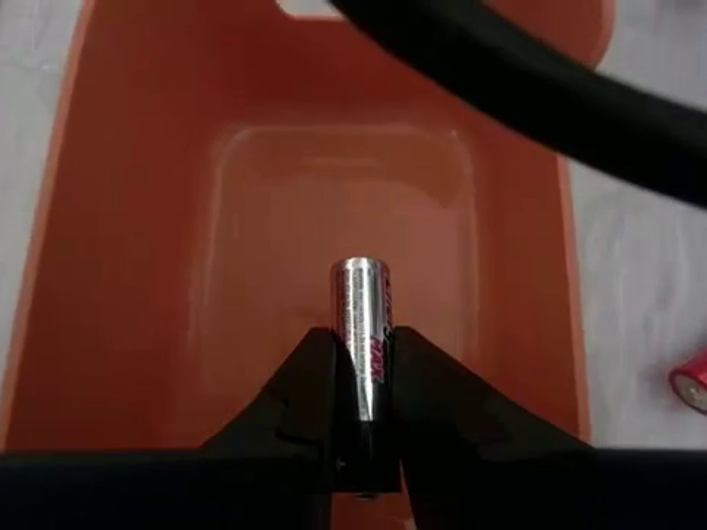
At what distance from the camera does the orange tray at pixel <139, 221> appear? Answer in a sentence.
The z-distance from the camera to the orange tray at pixel <139, 221> is 10.7 cm.
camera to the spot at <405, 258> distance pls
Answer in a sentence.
Relative to the camera, the spot at <405, 258> sits at a depth of 13.6 cm.
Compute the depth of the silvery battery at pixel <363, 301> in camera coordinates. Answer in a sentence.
The silvery battery at pixel <363, 301> sits 9.7 cm from the camera.
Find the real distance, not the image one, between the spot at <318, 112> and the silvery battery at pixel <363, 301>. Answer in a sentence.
The segment joining the spot at <318, 112> and the silvery battery at pixel <363, 301> has a length of 7.1 cm.
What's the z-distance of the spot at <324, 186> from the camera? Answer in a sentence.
The range from the camera to the spot at <324, 186> is 14.0 cm.
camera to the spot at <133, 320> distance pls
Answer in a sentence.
The distance between the camera and the spot at <133, 320> comes out to 10.4 cm.
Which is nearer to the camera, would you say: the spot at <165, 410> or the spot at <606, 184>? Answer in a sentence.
Of the spot at <606, 184> and the spot at <165, 410>, the one nearer the lens is the spot at <165, 410>.
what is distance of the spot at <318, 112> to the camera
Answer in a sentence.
In this image, the depth of the spot at <318, 112> is roughly 14.3 cm.
